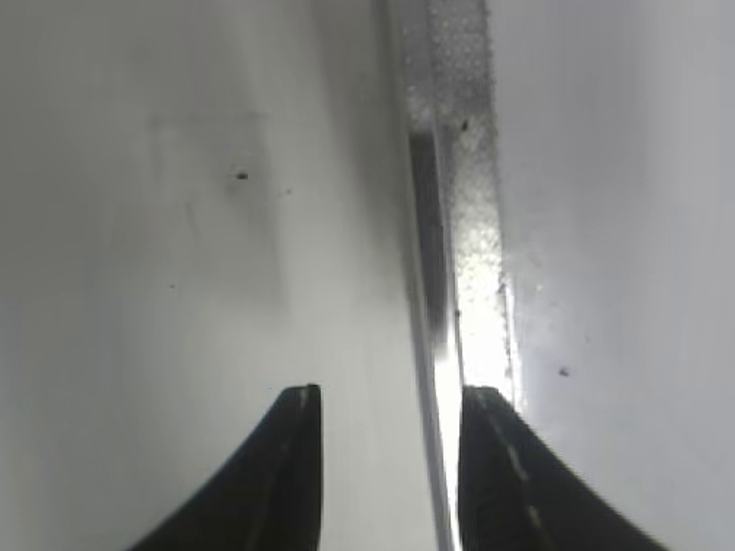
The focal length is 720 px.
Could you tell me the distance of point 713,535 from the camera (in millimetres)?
176

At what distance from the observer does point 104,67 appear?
13.5cm

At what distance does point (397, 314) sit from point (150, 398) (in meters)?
0.058

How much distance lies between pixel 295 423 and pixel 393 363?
5.9 centimetres

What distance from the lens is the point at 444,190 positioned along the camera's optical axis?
145mm

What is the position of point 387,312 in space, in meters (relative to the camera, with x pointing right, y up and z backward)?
(0.004, -0.008, -0.155)

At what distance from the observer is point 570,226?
0.148m

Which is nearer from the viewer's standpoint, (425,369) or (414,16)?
(414,16)

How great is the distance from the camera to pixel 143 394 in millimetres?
160

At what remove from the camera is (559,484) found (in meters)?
0.087

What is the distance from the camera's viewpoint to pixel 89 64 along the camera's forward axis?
0.444ft

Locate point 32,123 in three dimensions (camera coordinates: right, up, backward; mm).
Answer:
(-65, 30, -139)

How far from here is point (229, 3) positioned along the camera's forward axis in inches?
5.21

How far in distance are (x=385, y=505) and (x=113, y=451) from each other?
0.064 metres

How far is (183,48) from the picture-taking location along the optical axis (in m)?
0.135

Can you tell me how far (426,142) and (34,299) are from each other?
0.088m

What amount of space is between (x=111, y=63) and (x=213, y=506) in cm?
9.0

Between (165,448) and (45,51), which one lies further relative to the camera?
(165,448)

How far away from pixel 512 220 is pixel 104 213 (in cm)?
8.3

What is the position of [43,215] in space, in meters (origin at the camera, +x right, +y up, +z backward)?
(-0.065, 0.012, -0.145)
